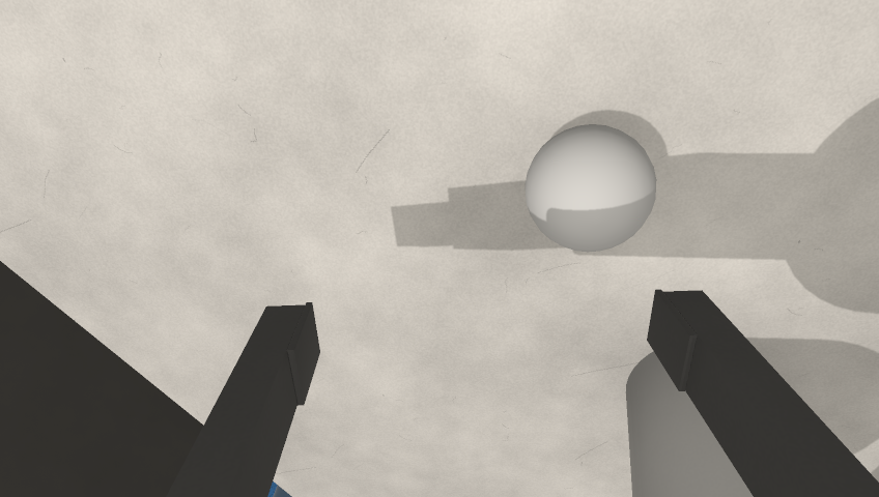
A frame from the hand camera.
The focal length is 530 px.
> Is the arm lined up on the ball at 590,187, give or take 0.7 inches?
No.
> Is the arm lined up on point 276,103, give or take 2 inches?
No.
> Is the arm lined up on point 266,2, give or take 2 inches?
No.
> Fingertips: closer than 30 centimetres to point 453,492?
Yes.
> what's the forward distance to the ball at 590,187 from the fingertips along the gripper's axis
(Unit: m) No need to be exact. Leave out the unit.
0.01
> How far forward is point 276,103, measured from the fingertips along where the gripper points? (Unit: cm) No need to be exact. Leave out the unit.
5
